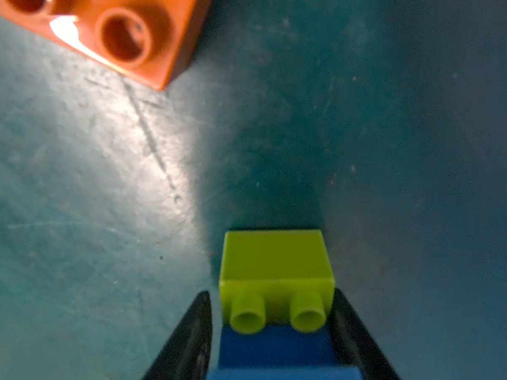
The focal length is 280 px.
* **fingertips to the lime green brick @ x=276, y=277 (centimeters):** 2.7
